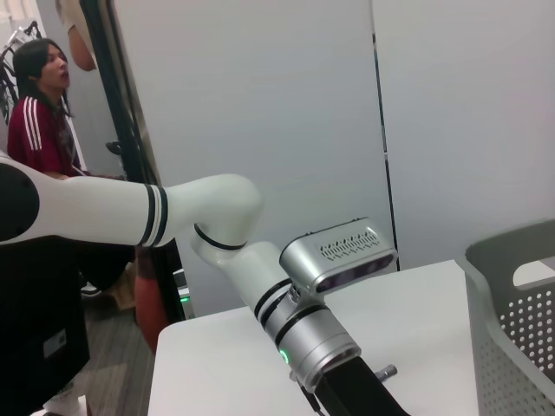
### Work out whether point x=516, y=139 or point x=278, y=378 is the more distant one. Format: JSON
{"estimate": "point x=516, y=139"}

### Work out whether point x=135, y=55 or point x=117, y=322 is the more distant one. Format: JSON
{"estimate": "point x=117, y=322"}

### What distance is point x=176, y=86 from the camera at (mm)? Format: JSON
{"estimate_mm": 849}

